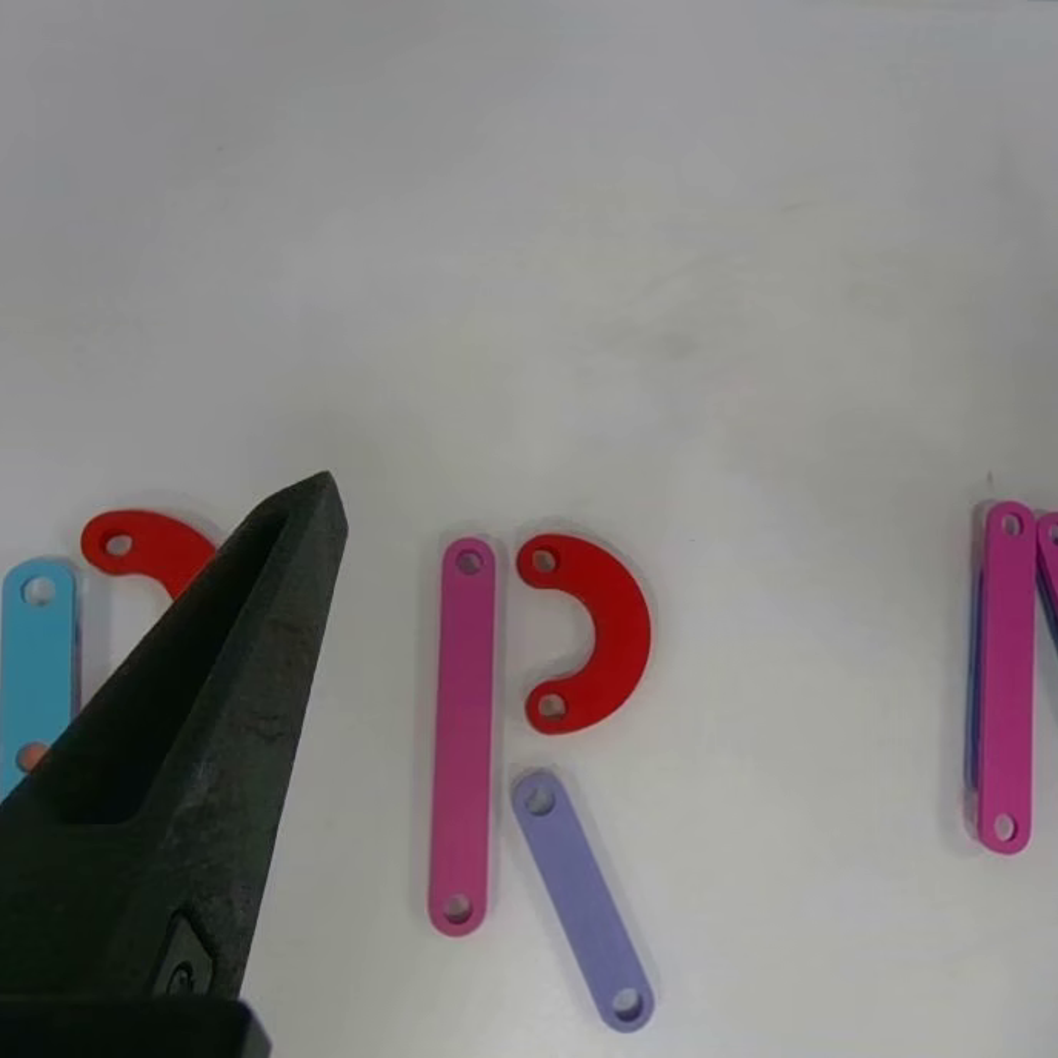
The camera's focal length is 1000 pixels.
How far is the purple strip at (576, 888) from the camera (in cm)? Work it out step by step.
Physical size: about 8.9 cm
Endpoints: (528, 774), (636, 1028)
Apparent size = sqrt((636 - 528)^2 + (1028 - 774)^2) = 276 px
Depth = focal length * physical size / apparent size = 1000 * 8.9 / 276 = 32.2 cm
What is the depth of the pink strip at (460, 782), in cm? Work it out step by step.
Physical size: about 12.9 cm
Endpoints: (454, 935), (472, 539)
Apparent size = sqrt((472 - 454)^2 + (935 - 539)^2) = 396 px
Depth = focal length * physical size / apparent size = 1000 * 12.9 / 396 = 32.6 cm
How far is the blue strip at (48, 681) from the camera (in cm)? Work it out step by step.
Physical size: about 2.2 cm
Endpoints: (0, 680), (77, 682)
Apparent size = sqrt((77 - 0)^2 + (682 - 680)^2) = 77 px
Depth = focal length * physical size / apparent size = 1000 * 2.2 / 77 = 28.6 cm
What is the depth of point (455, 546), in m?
0.34
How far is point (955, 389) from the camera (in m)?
0.40
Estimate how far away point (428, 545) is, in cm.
34.4
